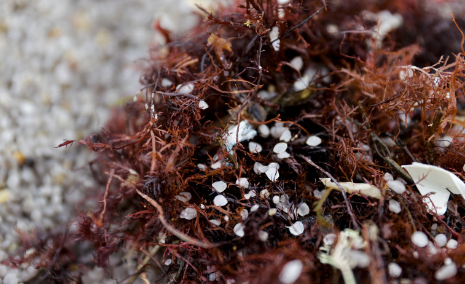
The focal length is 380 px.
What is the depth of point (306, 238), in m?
0.121
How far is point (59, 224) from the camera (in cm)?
17.1
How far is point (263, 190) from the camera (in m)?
0.130
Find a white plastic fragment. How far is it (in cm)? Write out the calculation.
Location: (354, 188)
Endpoints: (319, 179), (380, 193)
Size in pixels = sqrt((380 - 319)**2 + (193 - 179)**2) = 63 px
True size ~ 2.1 cm
Depth = focal length * true size / size in pixels = 380 * 2.1 / 63 = 12.7 cm
